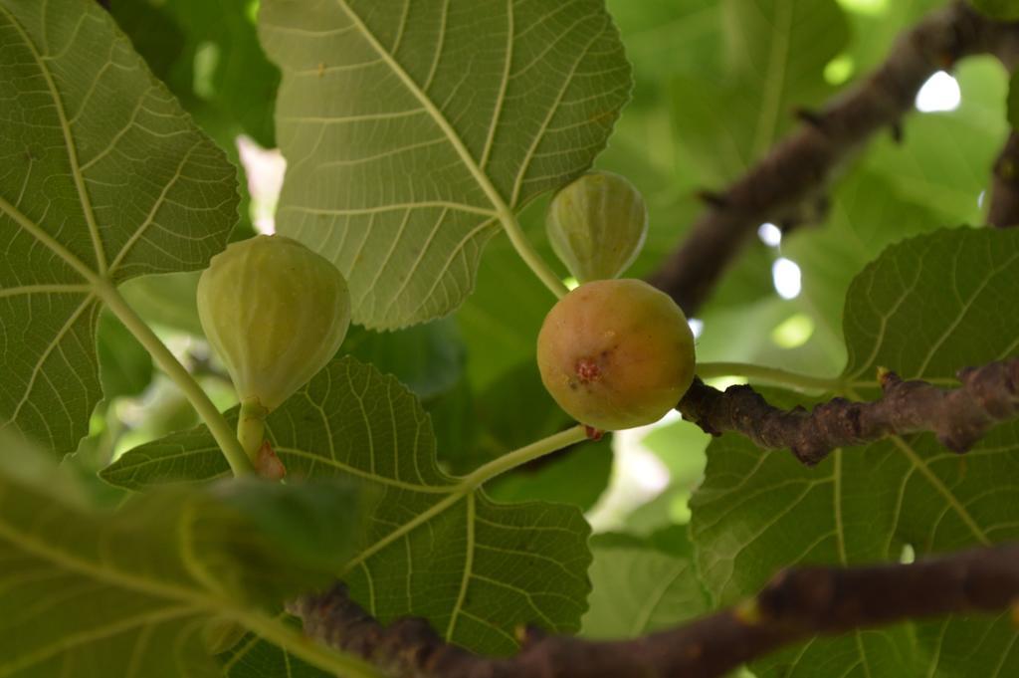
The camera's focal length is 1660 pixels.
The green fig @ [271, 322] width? It measures about 3.7 centimeters.
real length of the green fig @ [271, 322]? Maybe 5.7 centimeters.
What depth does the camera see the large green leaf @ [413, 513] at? I'd estimate 46.0 centimeters.
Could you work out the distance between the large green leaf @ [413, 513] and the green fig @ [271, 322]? roughly 7.6 centimeters
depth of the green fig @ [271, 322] It's roughly 41.7 centimeters from the lens.
